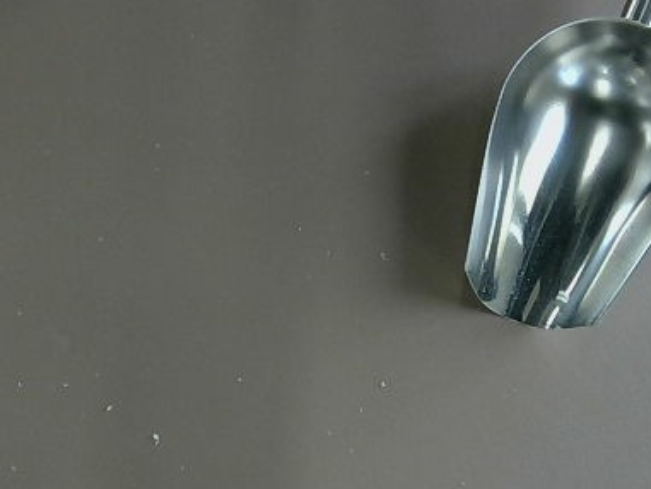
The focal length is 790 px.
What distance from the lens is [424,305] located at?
39.3cm

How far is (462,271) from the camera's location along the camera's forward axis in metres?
0.393

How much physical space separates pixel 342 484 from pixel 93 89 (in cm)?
23.5

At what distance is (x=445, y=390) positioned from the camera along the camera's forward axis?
38.9cm

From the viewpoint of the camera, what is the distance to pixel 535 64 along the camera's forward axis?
36.4cm

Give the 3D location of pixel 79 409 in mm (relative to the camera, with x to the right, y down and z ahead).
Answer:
(-120, 81, 401)

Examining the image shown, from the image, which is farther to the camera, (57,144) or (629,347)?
(57,144)

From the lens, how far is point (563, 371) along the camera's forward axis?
386mm

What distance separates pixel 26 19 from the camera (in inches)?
16.54

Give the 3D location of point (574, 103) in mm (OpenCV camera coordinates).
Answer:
(122, -69, 378)

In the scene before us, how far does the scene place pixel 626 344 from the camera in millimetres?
385

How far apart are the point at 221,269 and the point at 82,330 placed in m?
0.074

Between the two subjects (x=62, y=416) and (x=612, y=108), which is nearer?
(x=612, y=108)

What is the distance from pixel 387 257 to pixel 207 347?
0.100 metres

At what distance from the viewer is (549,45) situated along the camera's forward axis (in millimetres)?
361

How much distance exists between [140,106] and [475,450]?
0.241m

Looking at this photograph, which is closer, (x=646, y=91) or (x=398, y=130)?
(x=646, y=91)

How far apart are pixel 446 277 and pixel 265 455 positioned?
4.93 inches

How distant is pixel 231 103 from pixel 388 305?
0.427 ft

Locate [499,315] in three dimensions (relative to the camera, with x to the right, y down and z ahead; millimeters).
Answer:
(87, 35, 388)

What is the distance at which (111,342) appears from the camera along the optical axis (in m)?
0.403
